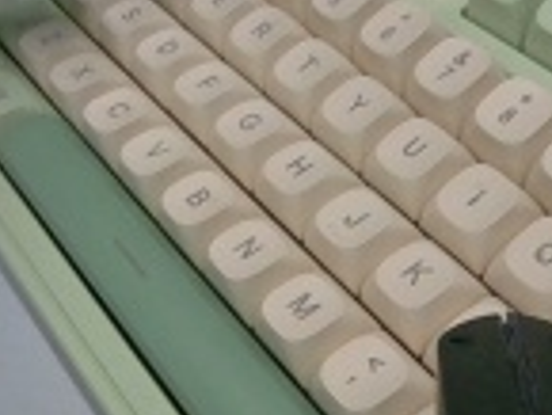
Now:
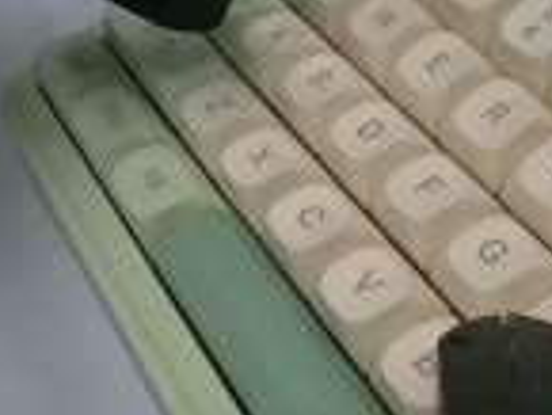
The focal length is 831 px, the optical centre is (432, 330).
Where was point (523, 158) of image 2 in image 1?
[279, 59]
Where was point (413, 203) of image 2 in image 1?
[194, 95]
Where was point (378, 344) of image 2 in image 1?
[161, 189]
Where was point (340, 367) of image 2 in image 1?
[134, 210]
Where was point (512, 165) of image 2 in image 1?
[271, 65]
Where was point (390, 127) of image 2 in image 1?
[182, 45]
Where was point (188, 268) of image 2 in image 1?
[20, 154]
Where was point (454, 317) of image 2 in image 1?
[221, 171]
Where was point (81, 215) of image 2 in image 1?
out of view
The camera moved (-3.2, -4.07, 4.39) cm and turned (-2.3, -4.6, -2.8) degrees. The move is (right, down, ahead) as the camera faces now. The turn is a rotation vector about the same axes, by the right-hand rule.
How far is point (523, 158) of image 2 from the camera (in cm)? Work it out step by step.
In image 1: (279, 59)
Lens distortion: small
With the camera's turn undone = (279, 59) rotated by (2.3, 4.6, 2.8) degrees = (360, 19)
Shift in x = 360 - 523 = -163 px
Pixels from centre = 360 - 432 = -72 px
Depth = (focal length * move right - pixels from centre * move ahead) / shift = (831 * (-3.2) - (-72) * 4.39) / (-163) = (-2659.2 - (-316.08)) / (-163) = -2343.12 / (-163) = 14.4 cm
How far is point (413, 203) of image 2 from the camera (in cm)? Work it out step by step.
In image 1: (194, 95)
Lens distortion: small
With the camera's turn undone = (194, 95) rotated by (2.3, 4.6, 2.8) degrees = (275, 54)
Shift in y = 54 - 203 = -149 px
Pixels from centre = 54 - 330 = -276 px
Depth = (focal length * move down - pixels from centre * move ahead) / shift = (831 * (-4.07) - (-276) * 4.39) / (-149) = (-3382.17 - (-1211.64)) / (-149) = -2170.53 / (-149) = 14.6 cm
